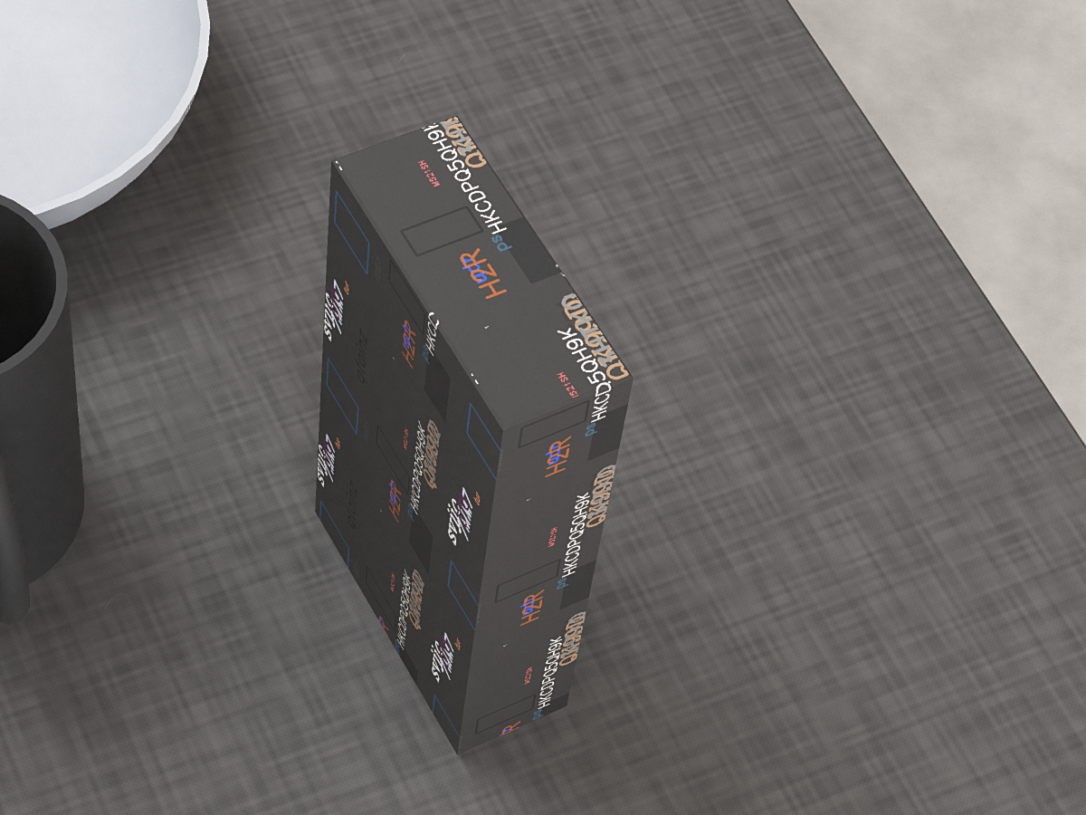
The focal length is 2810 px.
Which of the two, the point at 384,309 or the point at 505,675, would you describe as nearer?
the point at 384,309

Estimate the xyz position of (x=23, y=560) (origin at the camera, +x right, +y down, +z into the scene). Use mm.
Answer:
(-140, 41, 758)

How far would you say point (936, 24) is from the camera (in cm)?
200.6

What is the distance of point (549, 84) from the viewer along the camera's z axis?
0.966 meters

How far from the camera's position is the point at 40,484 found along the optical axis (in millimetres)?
800

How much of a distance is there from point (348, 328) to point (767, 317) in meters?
0.202

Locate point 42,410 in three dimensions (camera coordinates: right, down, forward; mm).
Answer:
(-138, 1, 775)

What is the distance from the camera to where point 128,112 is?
3.043 feet

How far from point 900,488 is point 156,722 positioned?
24.4cm

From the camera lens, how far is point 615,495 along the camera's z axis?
2.861ft

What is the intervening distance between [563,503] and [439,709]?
116mm

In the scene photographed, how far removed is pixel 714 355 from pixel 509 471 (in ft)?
0.730

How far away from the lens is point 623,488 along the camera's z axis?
87.4cm

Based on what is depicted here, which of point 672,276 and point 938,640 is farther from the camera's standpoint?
point 672,276

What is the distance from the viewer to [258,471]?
2.839 ft

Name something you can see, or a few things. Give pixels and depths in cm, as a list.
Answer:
- box (462, 429): 70.5 cm

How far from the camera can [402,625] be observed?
2.681 feet

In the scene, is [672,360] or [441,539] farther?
[672,360]
